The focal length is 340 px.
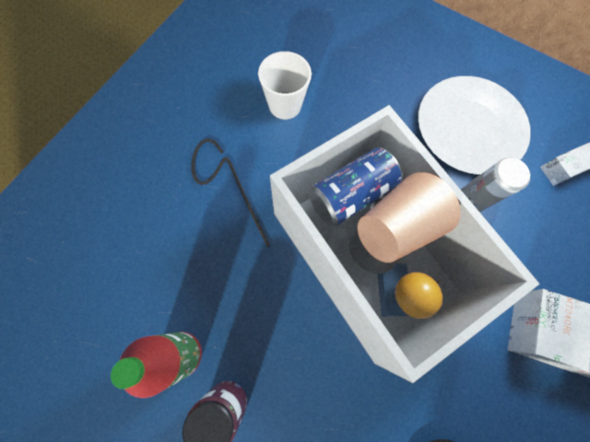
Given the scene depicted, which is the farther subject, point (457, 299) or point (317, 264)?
point (457, 299)

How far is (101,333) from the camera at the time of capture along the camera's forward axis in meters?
0.542

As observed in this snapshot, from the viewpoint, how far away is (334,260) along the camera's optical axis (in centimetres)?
41.2

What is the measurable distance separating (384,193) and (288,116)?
0.279 meters

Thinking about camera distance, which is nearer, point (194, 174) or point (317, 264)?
point (317, 264)

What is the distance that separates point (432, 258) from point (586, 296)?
0.269 meters

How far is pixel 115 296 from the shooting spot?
0.559m

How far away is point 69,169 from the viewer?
0.620 m

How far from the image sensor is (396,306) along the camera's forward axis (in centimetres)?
53.0

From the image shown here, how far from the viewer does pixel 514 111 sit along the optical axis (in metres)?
0.660

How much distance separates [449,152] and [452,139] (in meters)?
0.034

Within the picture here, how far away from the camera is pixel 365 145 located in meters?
0.538

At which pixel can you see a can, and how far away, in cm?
(356, 186), 44.7 cm

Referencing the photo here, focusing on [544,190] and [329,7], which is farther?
[329,7]

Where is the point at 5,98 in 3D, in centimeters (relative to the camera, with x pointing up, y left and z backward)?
(62.5, 147.2, -170.2)

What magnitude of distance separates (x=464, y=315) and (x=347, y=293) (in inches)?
6.39

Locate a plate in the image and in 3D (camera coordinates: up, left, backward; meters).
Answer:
(473, 123), at (0.192, -0.353, -0.663)

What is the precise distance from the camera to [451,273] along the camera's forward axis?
1.847 feet

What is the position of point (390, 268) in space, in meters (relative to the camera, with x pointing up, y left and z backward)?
(-0.075, -0.150, -0.528)
